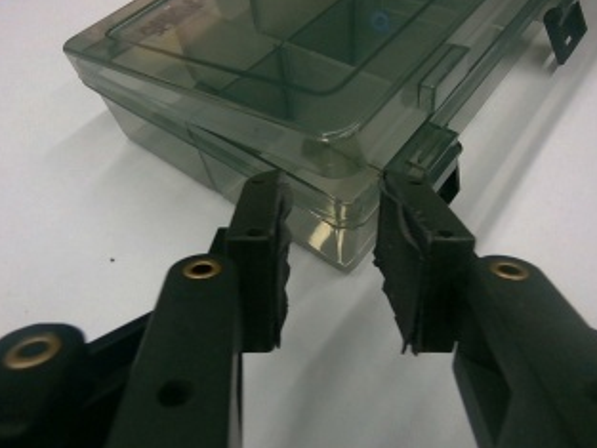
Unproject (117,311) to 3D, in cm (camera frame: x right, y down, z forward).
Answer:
(-6.3, 3.1, 14.5)

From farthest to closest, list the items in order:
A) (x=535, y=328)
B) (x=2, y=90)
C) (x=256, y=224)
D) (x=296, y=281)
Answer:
(x=2, y=90), (x=296, y=281), (x=256, y=224), (x=535, y=328)

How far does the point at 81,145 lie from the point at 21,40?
120mm

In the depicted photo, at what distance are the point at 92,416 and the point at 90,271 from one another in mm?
106

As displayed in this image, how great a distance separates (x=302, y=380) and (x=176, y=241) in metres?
0.07

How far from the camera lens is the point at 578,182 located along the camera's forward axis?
0.16m

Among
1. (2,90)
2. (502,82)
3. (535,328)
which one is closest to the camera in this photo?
(535,328)

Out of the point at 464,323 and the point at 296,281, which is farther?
the point at 296,281

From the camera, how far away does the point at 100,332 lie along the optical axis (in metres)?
0.14

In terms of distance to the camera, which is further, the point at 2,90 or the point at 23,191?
the point at 2,90

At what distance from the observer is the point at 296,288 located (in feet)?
0.47

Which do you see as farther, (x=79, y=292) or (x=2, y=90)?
(x=2, y=90)

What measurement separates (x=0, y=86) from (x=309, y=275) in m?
0.21

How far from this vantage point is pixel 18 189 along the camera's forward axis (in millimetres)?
184

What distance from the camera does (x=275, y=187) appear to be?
0.10 meters

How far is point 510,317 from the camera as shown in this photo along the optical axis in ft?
0.20

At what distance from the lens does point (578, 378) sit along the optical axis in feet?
0.17

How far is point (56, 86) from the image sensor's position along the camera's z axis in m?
0.23

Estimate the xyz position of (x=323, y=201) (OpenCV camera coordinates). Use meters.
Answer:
(0.006, -0.006, 0.100)

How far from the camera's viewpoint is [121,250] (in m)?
0.16

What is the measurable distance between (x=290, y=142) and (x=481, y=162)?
9.9 cm

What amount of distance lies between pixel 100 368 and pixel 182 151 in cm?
10.9

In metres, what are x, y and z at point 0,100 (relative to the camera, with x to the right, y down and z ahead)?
(-0.161, -0.067, 0.224)
